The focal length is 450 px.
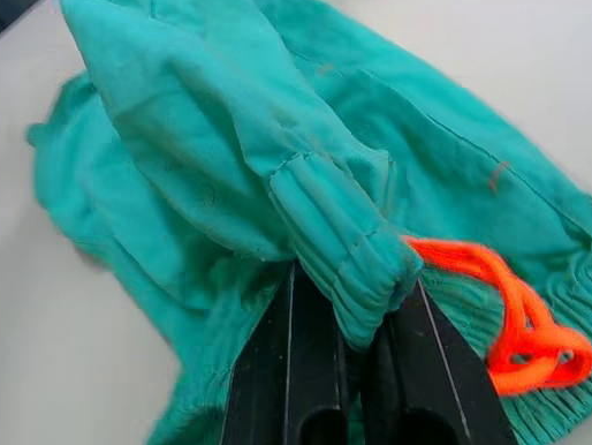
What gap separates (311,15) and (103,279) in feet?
0.612

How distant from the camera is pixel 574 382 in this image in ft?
0.327

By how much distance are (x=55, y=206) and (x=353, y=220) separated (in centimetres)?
25.0

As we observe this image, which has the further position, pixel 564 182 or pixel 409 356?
pixel 564 182

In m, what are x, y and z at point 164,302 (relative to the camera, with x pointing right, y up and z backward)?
(-0.053, -0.032, -0.185)

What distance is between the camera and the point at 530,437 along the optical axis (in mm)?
101

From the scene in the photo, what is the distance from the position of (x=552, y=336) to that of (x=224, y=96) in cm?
8.2

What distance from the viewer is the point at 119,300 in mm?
228

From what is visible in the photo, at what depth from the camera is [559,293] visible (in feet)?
0.386

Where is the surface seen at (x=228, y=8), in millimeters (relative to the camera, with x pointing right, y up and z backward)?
(-22, 71, -149)

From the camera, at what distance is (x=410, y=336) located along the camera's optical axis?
0.062 m

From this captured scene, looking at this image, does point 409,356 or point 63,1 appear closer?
point 409,356

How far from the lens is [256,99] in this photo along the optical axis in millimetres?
85

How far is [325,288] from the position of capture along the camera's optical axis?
0.217 feet

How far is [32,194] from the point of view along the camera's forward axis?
0.334 metres

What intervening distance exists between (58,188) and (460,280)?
0.242 m

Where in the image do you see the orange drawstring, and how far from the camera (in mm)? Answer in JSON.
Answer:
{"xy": [516, 314], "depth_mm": 89}

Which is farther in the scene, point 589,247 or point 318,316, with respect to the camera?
point 589,247
